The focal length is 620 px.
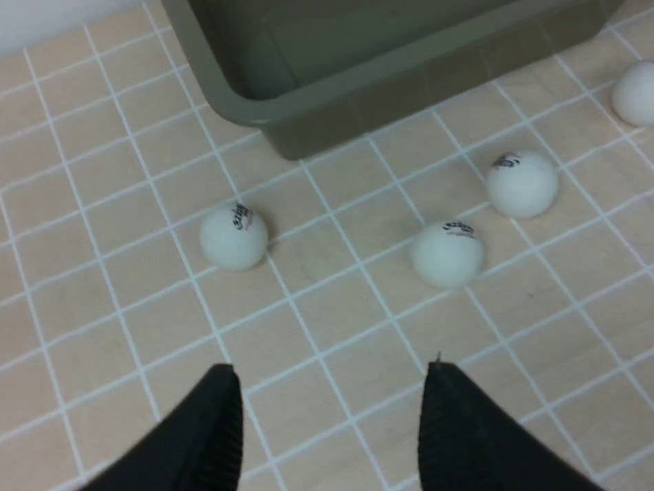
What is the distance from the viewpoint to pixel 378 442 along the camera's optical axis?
335 millimetres

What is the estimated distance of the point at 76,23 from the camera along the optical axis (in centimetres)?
47.9

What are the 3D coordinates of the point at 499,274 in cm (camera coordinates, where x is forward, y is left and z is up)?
(37.3, -10.3, -1.7)

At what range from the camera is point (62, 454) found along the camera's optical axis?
0.342 meters

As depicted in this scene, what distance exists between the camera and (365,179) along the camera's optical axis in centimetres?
40.7

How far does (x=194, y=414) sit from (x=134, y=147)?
1.203 ft

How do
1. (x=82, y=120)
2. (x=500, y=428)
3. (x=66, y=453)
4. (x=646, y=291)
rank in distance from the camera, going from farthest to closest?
(x=82, y=120), (x=646, y=291), (x=66, y=453), (x=500, y=428)

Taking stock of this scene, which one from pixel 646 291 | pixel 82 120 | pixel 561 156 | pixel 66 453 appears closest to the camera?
pixel 66 453

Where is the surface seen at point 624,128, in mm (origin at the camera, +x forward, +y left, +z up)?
(415, -196, 77)

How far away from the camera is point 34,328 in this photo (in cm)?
37.5

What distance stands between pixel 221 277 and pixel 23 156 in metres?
0.173

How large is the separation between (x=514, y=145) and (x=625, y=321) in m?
0.131

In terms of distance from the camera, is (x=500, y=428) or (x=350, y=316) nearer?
(x=500, y=428)

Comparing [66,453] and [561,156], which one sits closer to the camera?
[66,453]

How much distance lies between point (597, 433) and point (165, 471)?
311 millimetres

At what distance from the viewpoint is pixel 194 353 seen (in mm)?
363

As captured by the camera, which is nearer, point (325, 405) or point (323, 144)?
point (325, 405)

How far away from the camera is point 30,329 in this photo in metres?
0.374

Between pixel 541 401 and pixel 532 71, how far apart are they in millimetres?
229

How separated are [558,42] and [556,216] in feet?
0.392

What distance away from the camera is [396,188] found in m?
0.403

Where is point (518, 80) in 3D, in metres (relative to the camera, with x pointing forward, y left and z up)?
(0.435, -0.133, 0.114)

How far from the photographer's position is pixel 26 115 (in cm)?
44.4
